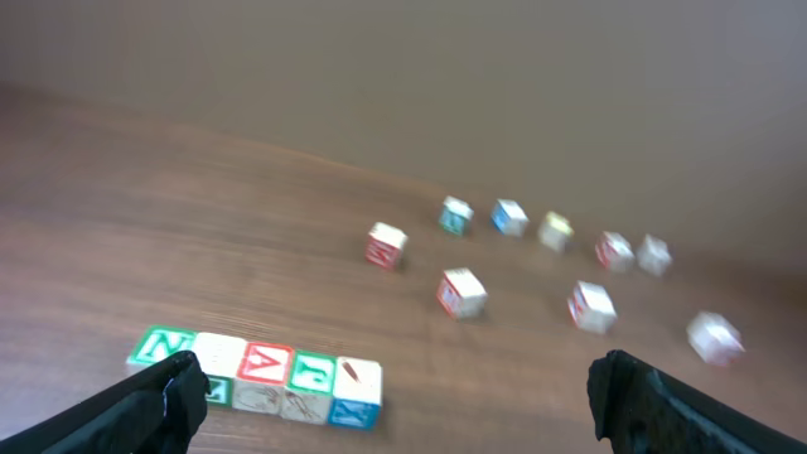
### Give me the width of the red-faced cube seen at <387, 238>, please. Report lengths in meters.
Looks like 0.034 meters.

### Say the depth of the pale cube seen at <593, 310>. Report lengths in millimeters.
Close to 413 millimeters.

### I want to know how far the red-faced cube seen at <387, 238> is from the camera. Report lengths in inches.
Around 16.2 inches.

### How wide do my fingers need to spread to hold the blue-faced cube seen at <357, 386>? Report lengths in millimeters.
Approximately 30 millimeters.

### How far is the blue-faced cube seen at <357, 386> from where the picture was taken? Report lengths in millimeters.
Depth: 259 millimeters.

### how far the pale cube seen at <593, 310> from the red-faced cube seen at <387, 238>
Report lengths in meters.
The distance is about 0.221 meters.

